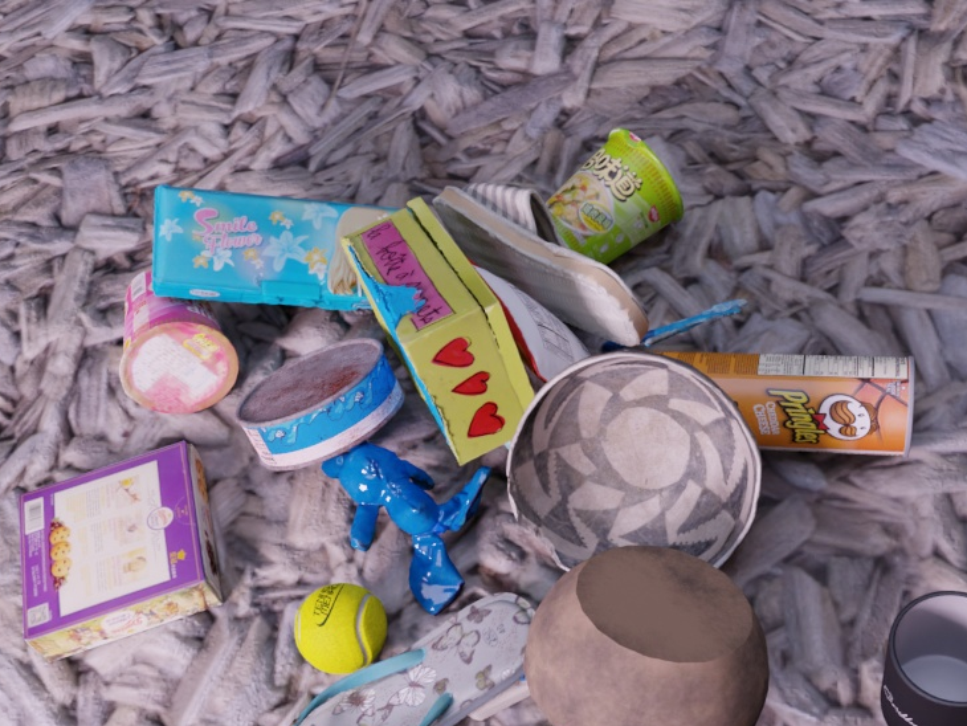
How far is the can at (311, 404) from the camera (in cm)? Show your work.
Edge pixels: (247, 437), (393, 370)
Actual size across the line of sight ≈ 12.9 cm
Size in pixels = √((393 - 247)² + (437 - 370)²) = 161 px
Focal length ≈ 1220 px
Depth = focal length · actual size / size in pixels = 1220 · 12.9 / 161 = 97.8 cm
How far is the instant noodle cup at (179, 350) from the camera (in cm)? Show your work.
Edge pixels: (149, 271), (149, 409)
Actual size across the line of sight ≈ 12.0 cm
Size in pixels = 409 - 271 = 138 px
Depth = focal length · actual size / size in pixels = 1220 · 12.0 / 138 = 106.1 cm
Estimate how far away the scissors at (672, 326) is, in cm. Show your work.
Edge pixels: (600, 352), (746, 302)
Actual size across the line of sight ≈ 12.5 cm
Size in pixels = √((746 - 600)² + (352 - 302)²) = 154 px
Depth = focal length · actual size / size in pixels = 1220 · 12.5 / 154 = 99.0 cm
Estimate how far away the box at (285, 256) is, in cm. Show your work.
Edge pixels: (155, 187), (393, 210)
Actual size across the line of sight ≈ 21.1 cm
Size in pixels = √((393 - 155)² + (210 - 187)²) = 239 px
Depth = focal length · actual size / size in pixels = 1220 · 21.1 / 239 = 107.7 cm
